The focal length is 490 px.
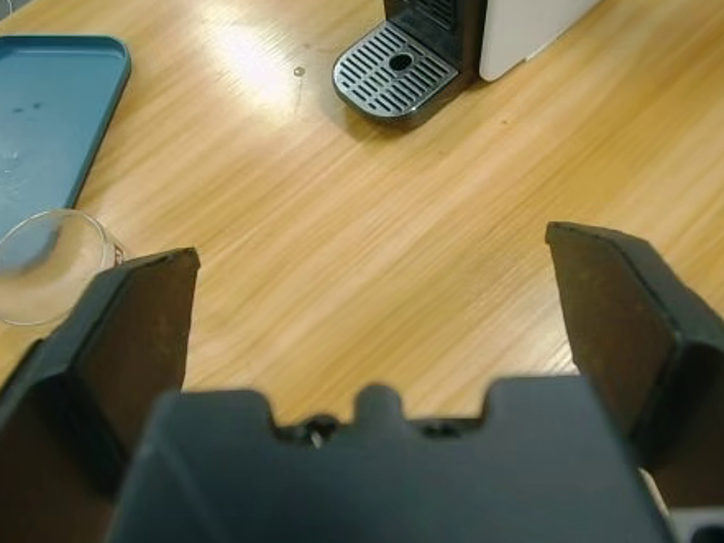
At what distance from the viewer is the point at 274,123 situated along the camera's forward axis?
40.7 centimetres

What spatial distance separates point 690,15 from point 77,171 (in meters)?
0.52

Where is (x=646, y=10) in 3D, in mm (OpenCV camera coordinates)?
(239, -220, 411)

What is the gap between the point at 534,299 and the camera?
321mm

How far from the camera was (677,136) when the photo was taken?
1.176 ft

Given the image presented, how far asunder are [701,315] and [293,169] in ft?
1.11

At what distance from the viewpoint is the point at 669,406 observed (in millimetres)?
81

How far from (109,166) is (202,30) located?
6.23 inches

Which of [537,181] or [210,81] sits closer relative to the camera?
[537,181]

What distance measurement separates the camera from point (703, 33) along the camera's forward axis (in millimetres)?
395

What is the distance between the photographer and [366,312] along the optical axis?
33.2 centimetres

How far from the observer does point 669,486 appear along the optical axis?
0.08m

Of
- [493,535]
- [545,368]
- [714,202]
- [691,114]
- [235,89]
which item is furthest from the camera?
[235,89]

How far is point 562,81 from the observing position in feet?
1.28

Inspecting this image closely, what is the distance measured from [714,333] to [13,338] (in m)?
0.41

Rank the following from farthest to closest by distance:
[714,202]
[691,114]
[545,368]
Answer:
1. [691,114]
2. [714,202]
3. [545,368]

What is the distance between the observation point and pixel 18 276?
297 mm

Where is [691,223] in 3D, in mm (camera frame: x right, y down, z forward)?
(225, -32, 329)

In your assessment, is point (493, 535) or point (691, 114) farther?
point (691, 114)

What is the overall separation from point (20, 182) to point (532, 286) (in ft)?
1.36

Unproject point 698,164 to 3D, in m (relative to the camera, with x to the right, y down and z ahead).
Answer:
(0.242, -0.077, 0.347)

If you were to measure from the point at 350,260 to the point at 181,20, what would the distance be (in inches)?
11.96

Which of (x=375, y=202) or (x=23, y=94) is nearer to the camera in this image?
(x=375, y=202)
